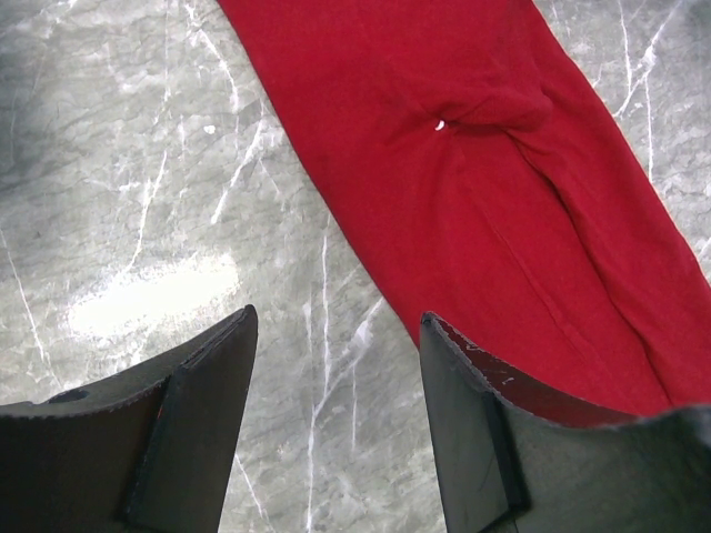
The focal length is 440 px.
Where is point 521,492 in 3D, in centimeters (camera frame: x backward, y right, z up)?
(-6.2, 2.4, -3.2)

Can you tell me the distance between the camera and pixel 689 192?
40.2cm

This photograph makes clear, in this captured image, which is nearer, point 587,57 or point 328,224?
point 328,224

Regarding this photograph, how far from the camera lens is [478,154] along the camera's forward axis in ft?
1.12

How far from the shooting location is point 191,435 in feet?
0.30

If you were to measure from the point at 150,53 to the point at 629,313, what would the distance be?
1.375ft

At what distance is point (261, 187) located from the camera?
0.31 meters

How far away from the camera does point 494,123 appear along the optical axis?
33.3 cm

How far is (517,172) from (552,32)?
145 millimetres

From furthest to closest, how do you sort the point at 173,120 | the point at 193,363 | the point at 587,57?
1. the point at 587,57
2. the point at 173,120
3. the point at 193,363

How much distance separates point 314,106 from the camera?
312mm

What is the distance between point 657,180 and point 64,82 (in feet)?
1.58

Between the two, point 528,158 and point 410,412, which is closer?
point 410,412

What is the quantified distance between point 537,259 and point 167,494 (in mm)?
327

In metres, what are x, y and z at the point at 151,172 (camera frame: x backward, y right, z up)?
(-0.291, -0.136, 0.065)

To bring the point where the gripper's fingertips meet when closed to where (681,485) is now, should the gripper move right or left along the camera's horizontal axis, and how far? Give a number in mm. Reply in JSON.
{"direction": "right", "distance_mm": 33}

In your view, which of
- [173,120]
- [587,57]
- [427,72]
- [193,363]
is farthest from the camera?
[587,57]

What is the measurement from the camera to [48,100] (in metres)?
0.28

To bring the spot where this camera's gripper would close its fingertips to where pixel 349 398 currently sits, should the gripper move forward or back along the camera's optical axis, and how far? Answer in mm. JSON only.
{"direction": "forward", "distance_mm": 157}

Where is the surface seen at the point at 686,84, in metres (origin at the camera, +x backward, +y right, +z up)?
(-0.415, 0.320, 0.178)

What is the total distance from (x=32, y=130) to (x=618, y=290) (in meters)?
0.45

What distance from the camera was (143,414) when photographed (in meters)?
0.07

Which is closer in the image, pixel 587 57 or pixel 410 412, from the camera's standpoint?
pixel 410 412

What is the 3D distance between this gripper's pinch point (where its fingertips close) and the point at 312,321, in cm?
16.0

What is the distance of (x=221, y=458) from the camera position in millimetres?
114

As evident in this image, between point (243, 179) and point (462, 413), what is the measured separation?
25.3 cm

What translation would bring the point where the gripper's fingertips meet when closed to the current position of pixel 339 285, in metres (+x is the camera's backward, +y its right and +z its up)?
(-0.164, -0.004, 0.006)
